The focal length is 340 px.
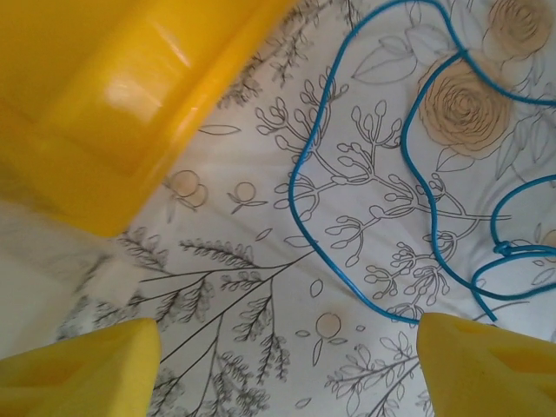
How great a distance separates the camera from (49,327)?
107mm

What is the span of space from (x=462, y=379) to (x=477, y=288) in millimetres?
65

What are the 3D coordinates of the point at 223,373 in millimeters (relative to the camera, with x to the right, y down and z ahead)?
(-19, 55, 114)

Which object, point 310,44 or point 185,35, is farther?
point 310,44

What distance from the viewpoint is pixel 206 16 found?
3.27 inches

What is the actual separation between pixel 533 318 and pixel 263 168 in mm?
117

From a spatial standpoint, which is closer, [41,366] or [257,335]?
[41,366]

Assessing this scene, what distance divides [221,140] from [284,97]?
2.7cm

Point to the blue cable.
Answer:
(292, 187)

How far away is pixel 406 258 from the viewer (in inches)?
4.83

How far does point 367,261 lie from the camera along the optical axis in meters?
0.12

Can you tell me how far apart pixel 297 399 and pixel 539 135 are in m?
0.14

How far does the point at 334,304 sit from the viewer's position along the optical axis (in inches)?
4.68

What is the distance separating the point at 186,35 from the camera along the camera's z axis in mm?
80

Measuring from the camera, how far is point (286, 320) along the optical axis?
0.383ft

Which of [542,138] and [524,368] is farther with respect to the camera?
[542,138]

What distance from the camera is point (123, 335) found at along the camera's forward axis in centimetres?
8.0

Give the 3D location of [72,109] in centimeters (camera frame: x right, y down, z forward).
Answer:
(-4.2, -2.0, 6.8)
